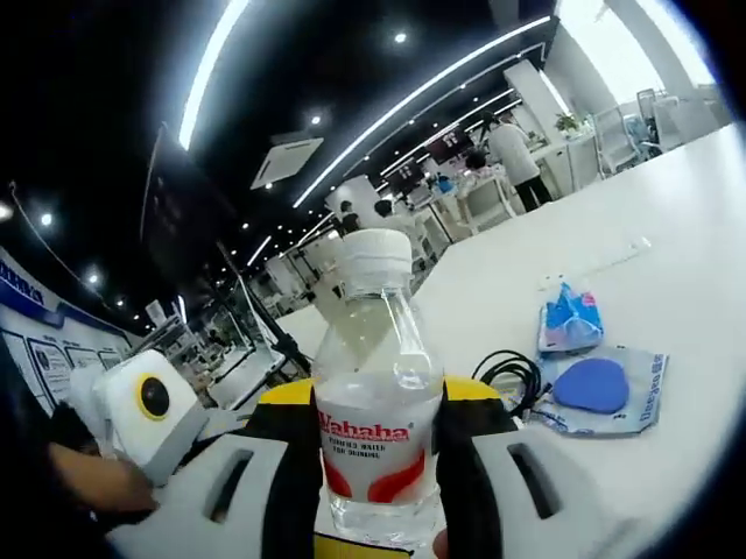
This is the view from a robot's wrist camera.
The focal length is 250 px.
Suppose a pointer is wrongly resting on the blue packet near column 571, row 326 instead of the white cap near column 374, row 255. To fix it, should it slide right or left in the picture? left
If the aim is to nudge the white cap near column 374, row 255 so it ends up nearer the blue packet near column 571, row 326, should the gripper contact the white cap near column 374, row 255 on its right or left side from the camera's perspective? left
